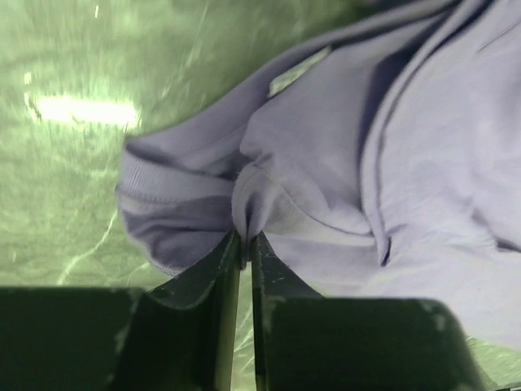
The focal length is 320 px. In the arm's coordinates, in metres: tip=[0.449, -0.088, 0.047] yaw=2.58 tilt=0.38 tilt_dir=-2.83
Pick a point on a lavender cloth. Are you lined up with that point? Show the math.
Lavender cloth: at (391, 146)
Where the gripper would land: (236, 202)
Gap right in the image ~ 0.081 m
Gap up in the image ~ 0.029 m
Image right, in the arm's axes = (cos(yaw), sin(yaw)) = (cos(2.58), sin(2.58)) = (-0.846, 0.533)
Image up, in the arm's axes = (-sin(yaw), cos(yaw)) = (-0.533, -0.846)
Move = gap right * image right + gap up * image up = 0.081 * (-0.846, 0.533) + 0.029 * (-0.533, -0.846) = (-0.084, 0.019) m
Target = tip + move = (0.449, -0.088) + (-0.084, 0.019) = (0.365, -0.069) m
Length of the move = sqrt((-0.084)**2 + 0.019**2) = 0.086 m
Lined up (within 0.02 m)? 0.086 >= 0.02, so no
